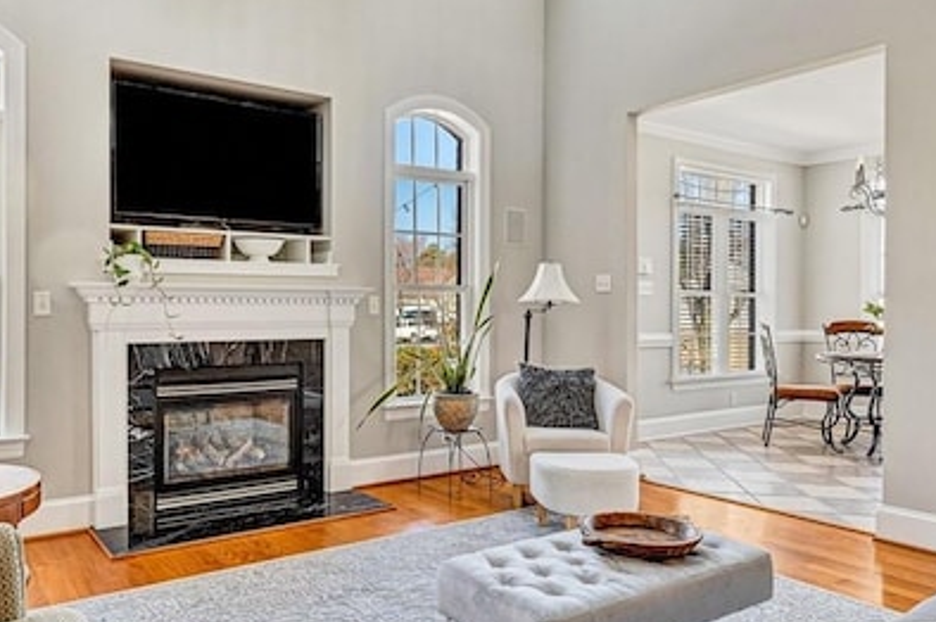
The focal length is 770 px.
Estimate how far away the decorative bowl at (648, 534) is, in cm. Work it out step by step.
Edges: (579, 529), (701, 542)
Real size ≈ 38.0 cm
Size in the image = √((701 − 579)² + (542 − 529)²) = 123 px
Distance = focal length × real size ÷ size in the image = 770 × 38.0 ÷ 123 = 237.9 cm
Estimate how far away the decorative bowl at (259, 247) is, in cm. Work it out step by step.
Edges: (233, 241), (285, 244)
Real size ≈ 30.6 cm
Size in the image = √((285 − 233)² + (244 − 241)²) = 52 px
Distance = focal length × real size ÷ size in the image = 770 × 30.6 ÷ 52 = 453.1 cm
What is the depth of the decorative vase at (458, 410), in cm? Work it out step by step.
Edges: (432, 412), (477, 412)
Real size ≈ 27.3 cm
Size in the image = 477 − 432 = 45 px
Distance = focal length × real size ÷ size in the image = 770 × 27.3 ÷ 45 = 467.1 cm
